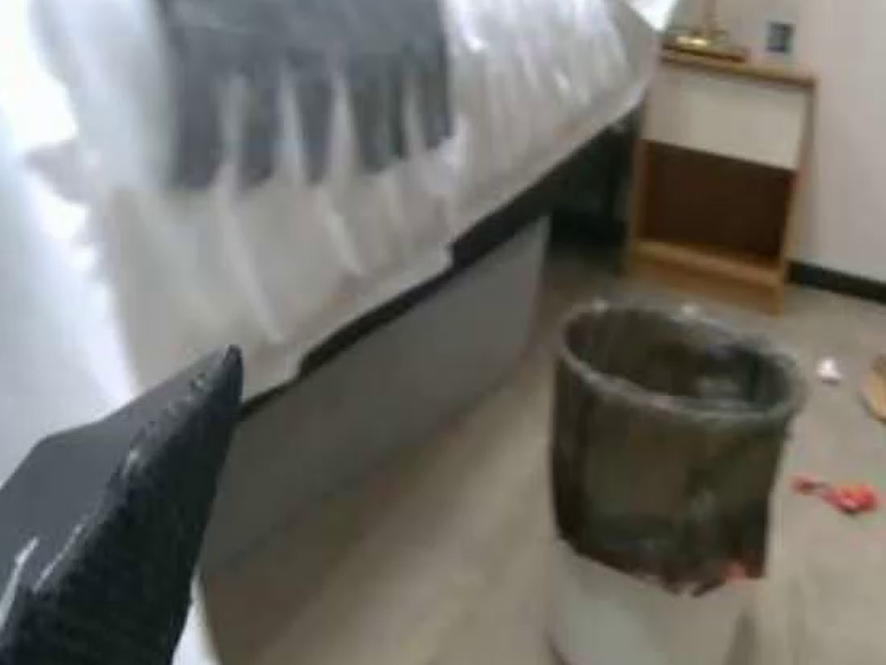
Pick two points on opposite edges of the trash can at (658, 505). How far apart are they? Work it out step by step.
Physical size ≈ 19.8 cm
Edge pixels: (553, 499), (768, 513)
Size in the image = √((768 − 553)² + (513 − 499)²) = 215 px
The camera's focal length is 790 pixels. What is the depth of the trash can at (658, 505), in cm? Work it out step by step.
Depth = focal length × physical size ÷ size in the image = 790 × 19.8 ÷ 215 = 72.8 cm
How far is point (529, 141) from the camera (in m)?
1.21
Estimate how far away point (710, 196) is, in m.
2.06
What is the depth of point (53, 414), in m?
0.41
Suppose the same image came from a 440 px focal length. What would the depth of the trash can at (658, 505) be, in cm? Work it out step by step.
Depth = focal length × physical size ÷ size in the image = 440 × 19.8 ÷ 215 = 40.5 cm
